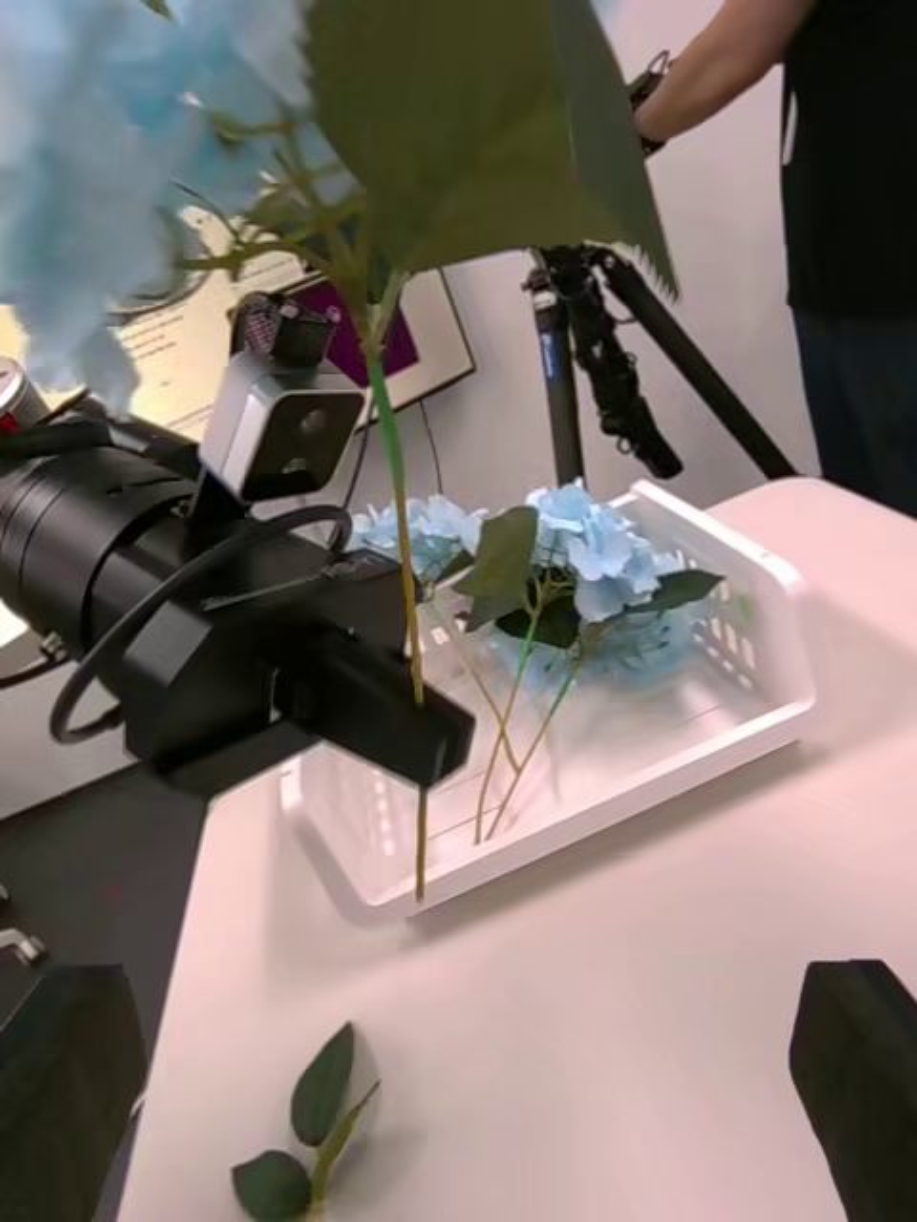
[INFO] nearer the camera, the white slotted box @ <749, 676> or the big leaf @ <319, 1096>: The big leaf
[INFO] the big leaf @ <319, 1096> major axis length: 7 cm
[INFO] viewer distance to the tripod @ <568, 302>: 96 cm
